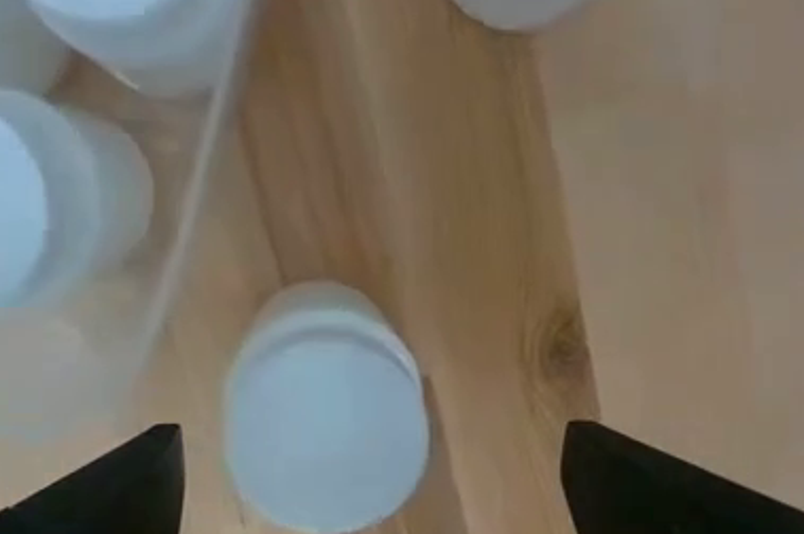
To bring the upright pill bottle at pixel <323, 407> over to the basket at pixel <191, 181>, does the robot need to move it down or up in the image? up
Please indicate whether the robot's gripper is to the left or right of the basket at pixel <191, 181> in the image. right
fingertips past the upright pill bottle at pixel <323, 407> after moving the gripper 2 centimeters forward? yep
